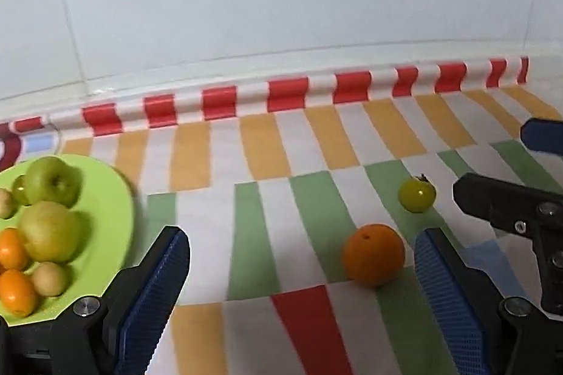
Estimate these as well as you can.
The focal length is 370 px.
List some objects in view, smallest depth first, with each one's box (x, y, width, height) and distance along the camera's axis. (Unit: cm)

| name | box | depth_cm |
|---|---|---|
| green apple | [18, 200, 63, 63] | 21.4 |
| orange fruit | [342, 224, 63, 64] | 22.3 |
| green apple | [24, 155, 56, 53] | 26.0 |
| green tomato | [398, 175, 39, 38] | 28.0 |

